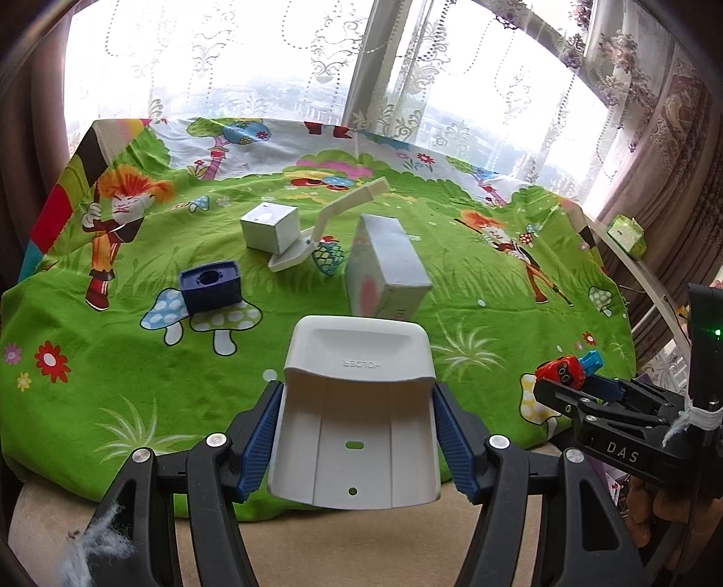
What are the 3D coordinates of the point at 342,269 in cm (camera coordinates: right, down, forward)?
(-1.4, -4.2, 27.2)

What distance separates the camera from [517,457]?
0.062 metres

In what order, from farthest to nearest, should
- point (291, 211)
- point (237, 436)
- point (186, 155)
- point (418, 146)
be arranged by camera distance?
point (418, 146) → point (186, 155) → point (291, 211) → point (237, 436)

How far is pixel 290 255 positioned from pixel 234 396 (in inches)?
5.14

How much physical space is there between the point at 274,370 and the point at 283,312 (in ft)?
0.179

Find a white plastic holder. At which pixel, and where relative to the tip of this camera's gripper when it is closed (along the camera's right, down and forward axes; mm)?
(357, 407), offset (1, 3, -23)

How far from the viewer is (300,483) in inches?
3.38

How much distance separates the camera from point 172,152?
34.4 centimetres

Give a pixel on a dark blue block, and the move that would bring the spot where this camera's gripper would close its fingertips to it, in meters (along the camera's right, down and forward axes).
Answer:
(209, 287), offset (-0.108, -0.053, 0.055)

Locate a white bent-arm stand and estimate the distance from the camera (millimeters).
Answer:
[316, 235], 238 millimeters

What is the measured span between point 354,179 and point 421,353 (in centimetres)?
43.9

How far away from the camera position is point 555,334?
0.944ft

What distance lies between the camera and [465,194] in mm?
543

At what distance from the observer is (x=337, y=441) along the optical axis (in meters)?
0.100

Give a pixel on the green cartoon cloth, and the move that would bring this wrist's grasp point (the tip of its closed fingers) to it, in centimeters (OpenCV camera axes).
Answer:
(475,280), offset (14.6, -7.4, 18.8)

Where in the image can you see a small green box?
(626, 235)

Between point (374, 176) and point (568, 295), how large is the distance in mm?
419

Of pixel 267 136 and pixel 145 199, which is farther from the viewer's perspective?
pixel 267 136

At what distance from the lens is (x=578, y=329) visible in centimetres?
31.3

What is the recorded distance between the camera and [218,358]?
6.90 inches

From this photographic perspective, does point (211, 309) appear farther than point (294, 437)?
Yes

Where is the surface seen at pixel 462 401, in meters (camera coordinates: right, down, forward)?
(0.083, 0.069, 0.198)

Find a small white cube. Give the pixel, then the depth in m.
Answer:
[270, 226], 0.234 m
